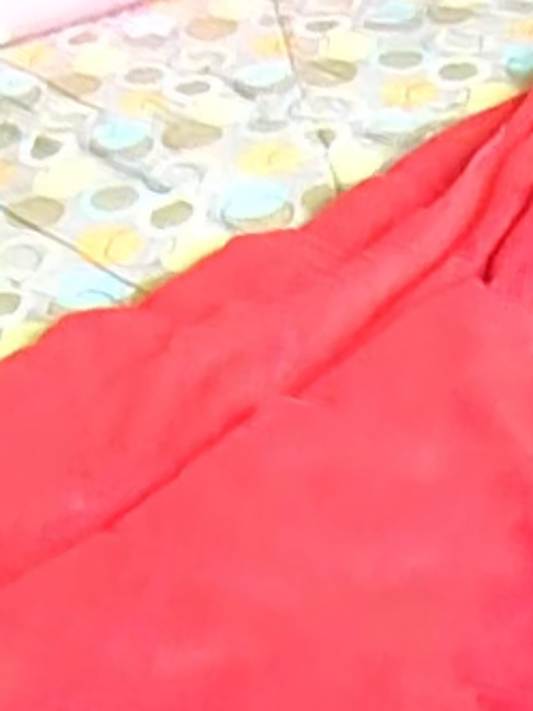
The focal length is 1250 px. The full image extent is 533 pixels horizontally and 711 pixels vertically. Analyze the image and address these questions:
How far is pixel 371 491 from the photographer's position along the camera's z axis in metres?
0.802

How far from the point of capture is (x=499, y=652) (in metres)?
0.706

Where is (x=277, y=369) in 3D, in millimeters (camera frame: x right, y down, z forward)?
(7, 10, 917)

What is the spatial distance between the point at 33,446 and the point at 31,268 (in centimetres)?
25.6

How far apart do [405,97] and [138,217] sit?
0.327 m

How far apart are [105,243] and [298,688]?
0.535 metres

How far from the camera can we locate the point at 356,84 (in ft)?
4.316

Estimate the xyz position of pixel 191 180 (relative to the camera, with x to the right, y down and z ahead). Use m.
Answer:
(-0.071, -0.164, 1.182)

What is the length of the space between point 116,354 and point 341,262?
0.674 feet

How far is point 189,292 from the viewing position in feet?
3.289

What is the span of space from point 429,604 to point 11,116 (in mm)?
789

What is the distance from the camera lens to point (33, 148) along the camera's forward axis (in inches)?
49.48

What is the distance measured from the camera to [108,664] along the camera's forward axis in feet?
2.289

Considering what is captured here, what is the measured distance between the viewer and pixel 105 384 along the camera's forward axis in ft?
3.015

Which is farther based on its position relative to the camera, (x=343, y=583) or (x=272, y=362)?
(x=272, y=362)

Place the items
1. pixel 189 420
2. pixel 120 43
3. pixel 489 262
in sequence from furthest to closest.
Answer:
1. pixel 120 43
2. pixel 489 262
3. pixel 189 420

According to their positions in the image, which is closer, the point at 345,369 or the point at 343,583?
the point at 343,583

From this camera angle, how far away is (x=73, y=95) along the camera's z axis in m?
1.345

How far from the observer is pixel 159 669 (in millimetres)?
698

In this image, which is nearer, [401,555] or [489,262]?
[401,555]

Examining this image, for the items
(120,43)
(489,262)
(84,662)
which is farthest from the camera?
(120,43)

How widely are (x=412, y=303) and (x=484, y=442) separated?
168 millimetres

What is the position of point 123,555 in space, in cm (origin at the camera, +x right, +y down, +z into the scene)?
(-8.7, 12.1, 75.2)
